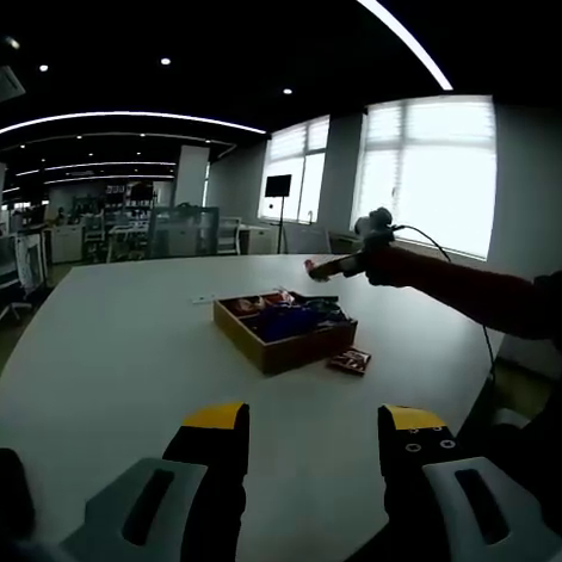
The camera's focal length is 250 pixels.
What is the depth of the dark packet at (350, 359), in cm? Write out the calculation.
Real size ≈ 5.3 cm
Edge pixels: (335, 355), (366, 365)
Size in pixels = sqrt((366 - 335)^2 + (365 - 355)^2) = 33 px
Distance = focal length * real size / size in pixels = 250 * 5.3 / 33 = 40.2 cm
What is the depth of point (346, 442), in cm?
23.6
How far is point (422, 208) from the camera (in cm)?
237.1
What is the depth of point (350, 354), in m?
0.42
